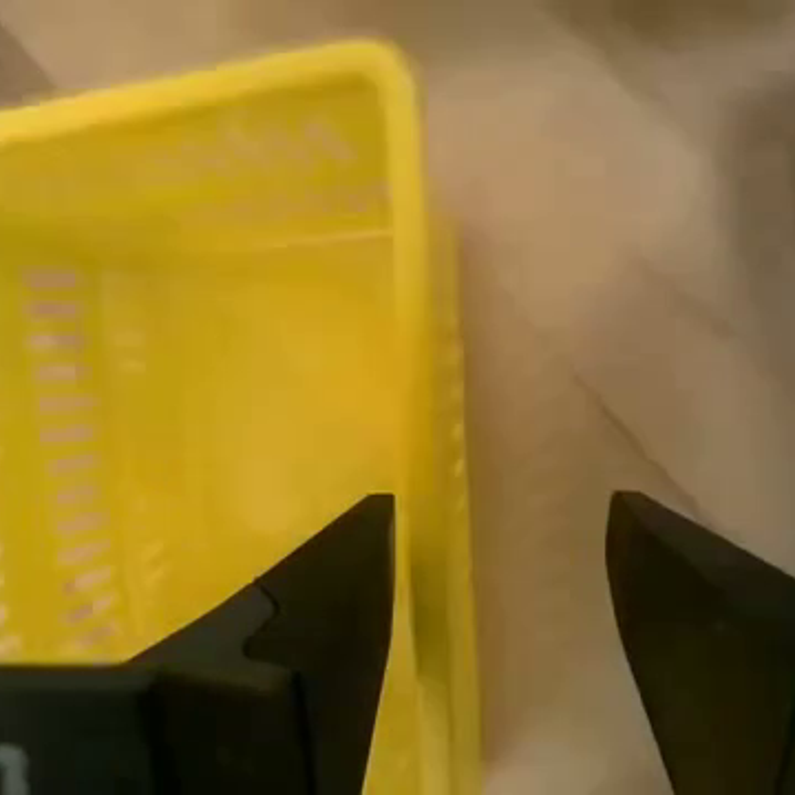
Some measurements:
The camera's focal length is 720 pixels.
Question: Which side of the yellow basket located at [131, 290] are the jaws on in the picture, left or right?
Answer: right

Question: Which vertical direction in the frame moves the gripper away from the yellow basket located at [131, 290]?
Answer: down

